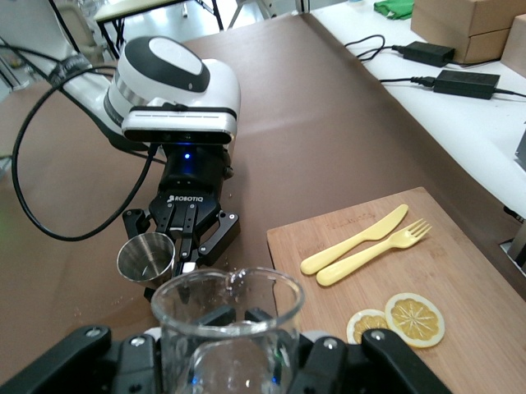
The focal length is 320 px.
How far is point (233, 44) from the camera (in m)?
1.11
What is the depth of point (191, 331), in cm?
11.0
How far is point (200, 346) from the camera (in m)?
0.11
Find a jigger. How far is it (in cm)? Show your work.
Position in the image: (145, 258)
Opposite edges: (140, 284), (153, 232)
Apparent span = sqrt((153 - 140)**2 + (284 - 232)**2) = 54 px
True span ~ 4.4 cm
Distance = focal length * true span / apparent span = 320 * 4.4 / 54 = 26.1 cm
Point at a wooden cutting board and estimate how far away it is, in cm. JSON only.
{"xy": [479, 357], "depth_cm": 29.8}
